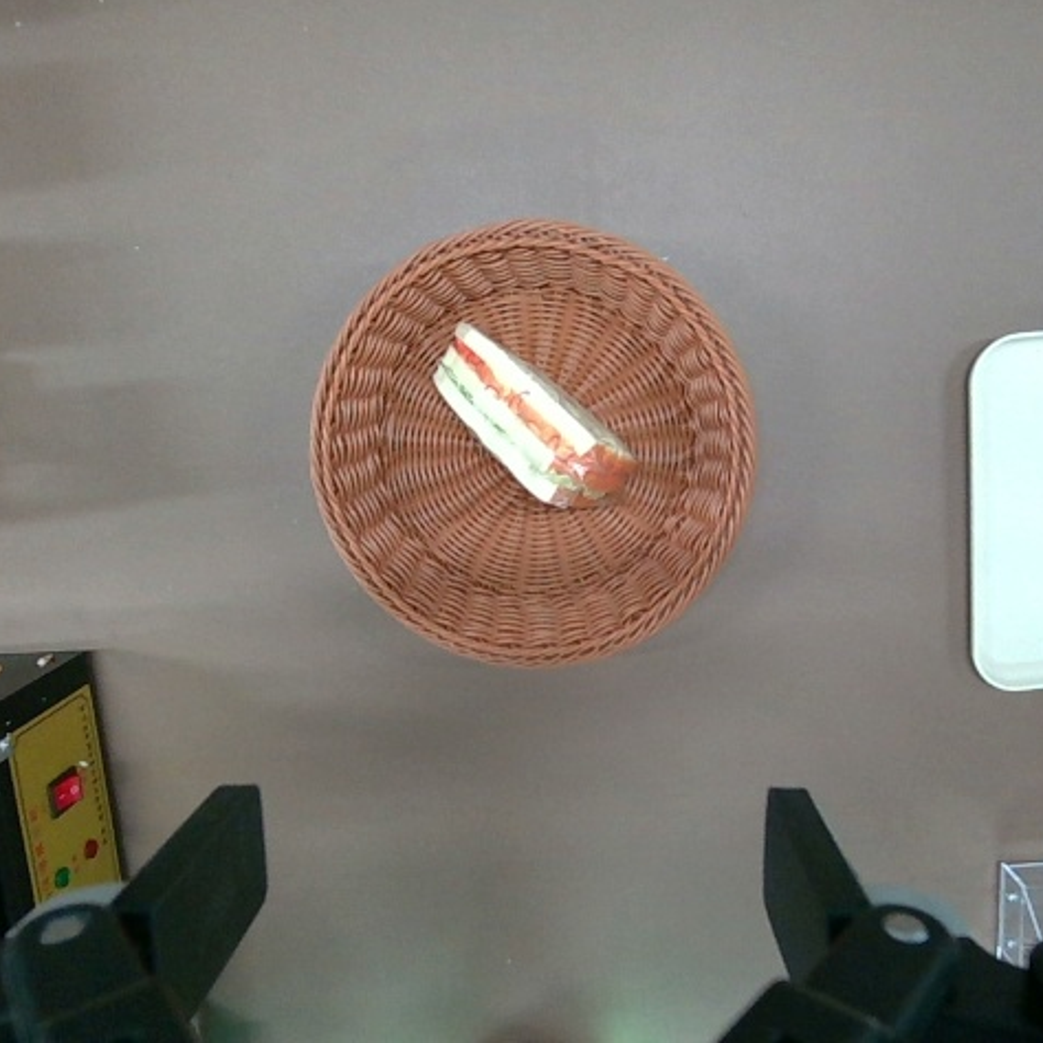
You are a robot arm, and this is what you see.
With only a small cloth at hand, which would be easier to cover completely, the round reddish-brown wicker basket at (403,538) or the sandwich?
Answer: the sandwich
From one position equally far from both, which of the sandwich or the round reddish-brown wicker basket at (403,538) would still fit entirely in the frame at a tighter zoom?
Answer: the sandwich
